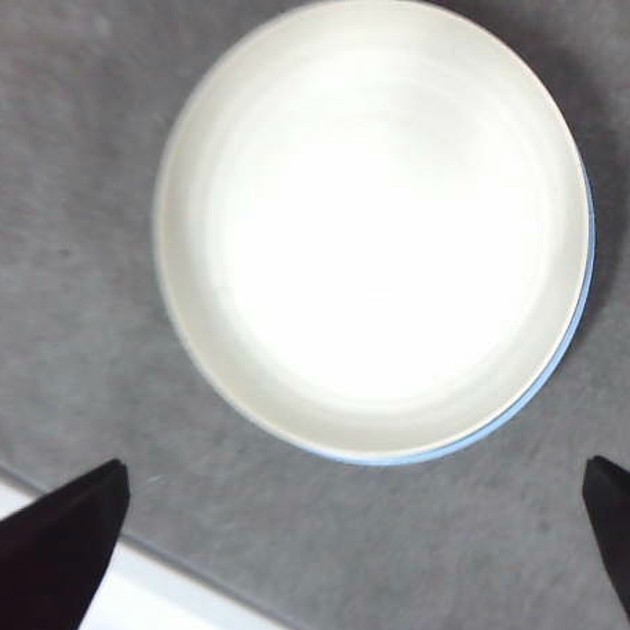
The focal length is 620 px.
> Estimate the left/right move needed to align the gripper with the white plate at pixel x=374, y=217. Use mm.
9 millimeters right or so.
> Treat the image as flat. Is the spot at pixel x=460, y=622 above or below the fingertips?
The spot at pixel x=460, y=622 appears below the fingertips in the image.
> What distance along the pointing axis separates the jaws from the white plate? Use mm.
204 millimeters in the pointing direction.
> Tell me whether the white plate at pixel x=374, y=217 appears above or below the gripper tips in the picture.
In the picture, the white plate at pixel x=374, y=217 is above the gripper tips.
